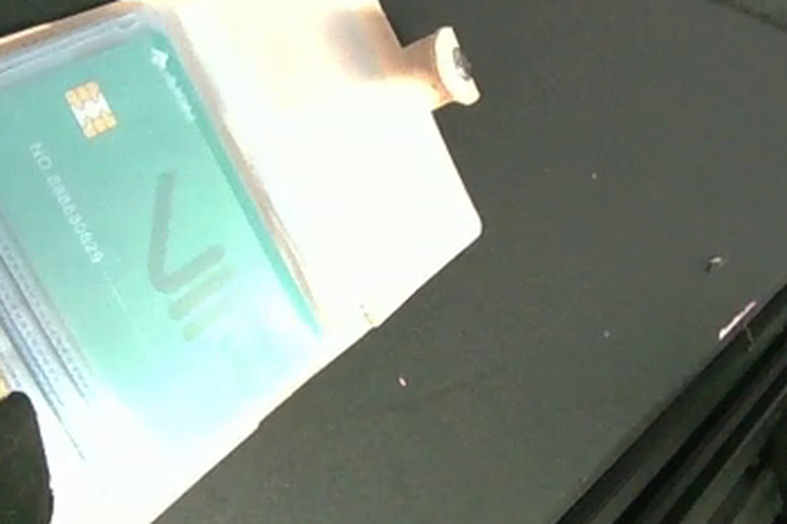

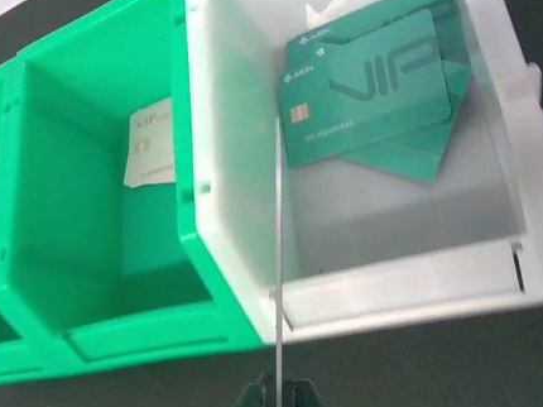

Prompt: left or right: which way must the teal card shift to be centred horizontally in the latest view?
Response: left

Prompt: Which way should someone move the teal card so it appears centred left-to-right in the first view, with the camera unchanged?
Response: right

